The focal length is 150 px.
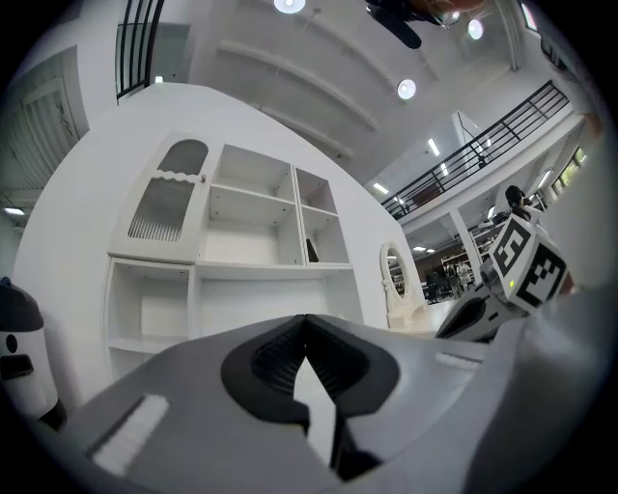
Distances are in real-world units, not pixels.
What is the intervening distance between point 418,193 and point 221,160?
493.3cm

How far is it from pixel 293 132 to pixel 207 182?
165.7 centimetres

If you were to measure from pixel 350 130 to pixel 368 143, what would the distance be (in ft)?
2.689

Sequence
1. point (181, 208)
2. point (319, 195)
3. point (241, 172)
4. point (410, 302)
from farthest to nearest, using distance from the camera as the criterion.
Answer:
point (410, 302) → point (319, 195) → point (241, 172) → point (181, 208)

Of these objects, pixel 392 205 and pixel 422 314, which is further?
pixel 392 205

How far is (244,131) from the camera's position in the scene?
3.668 feet

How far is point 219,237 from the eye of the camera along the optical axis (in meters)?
0.673

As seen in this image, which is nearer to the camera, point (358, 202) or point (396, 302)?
point (396, 302)

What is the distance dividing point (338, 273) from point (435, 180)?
4.819 m

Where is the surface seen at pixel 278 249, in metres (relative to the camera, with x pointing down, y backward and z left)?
(0.033, -0.814, 0.148)

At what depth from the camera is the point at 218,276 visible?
538 millimetres

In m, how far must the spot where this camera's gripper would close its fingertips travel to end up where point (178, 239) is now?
0.467

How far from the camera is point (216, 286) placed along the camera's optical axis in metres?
0.588

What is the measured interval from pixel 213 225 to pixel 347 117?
17.678 ft

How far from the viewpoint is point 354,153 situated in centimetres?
489.4

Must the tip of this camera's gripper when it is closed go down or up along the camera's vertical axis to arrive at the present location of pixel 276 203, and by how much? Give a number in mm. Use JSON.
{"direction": "up", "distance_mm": 245}

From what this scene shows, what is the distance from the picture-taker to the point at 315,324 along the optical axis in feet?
0.308

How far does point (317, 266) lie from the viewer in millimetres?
613

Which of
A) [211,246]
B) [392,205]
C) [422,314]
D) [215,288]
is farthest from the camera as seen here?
[392,205]

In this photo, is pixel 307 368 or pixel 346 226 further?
pixel 346 226

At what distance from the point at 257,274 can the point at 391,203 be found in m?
5.475

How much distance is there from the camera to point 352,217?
143.7 centimetres

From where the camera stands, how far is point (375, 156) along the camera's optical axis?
4437 mm

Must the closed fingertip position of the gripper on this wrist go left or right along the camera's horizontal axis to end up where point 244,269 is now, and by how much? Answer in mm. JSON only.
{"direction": "left", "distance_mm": 217}

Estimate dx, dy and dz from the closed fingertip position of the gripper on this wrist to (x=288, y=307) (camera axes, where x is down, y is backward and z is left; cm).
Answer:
(28.3, -61.7, 9.4)

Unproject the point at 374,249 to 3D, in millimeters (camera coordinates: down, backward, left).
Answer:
(61, -1429, -724)

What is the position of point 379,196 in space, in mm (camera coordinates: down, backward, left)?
(-1982, -5529, -3146)
